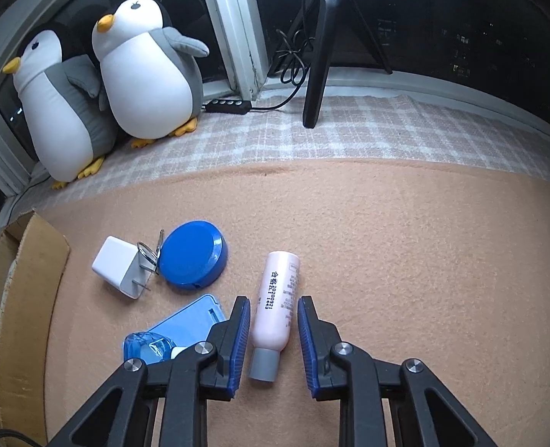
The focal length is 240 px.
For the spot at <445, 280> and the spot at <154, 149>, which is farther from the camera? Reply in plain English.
From the camera's viewpoint, the farther of the spot at <445, 280> and the spot at <154, 149> is the spot at <154, 149>.
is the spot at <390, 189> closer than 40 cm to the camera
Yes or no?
yes
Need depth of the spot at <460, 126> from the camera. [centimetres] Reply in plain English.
Looking through the camera, the spot at <460, 126> is about 22.7 cm away.
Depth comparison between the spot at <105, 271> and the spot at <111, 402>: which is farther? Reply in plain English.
Of the pair the spot at <105, 271> and the spot at <111, 402>, the one farther out is the spot at <105, 271>.
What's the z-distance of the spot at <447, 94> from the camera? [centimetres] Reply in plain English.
The depth of the spot at <447, 94> is 26.9 cm.
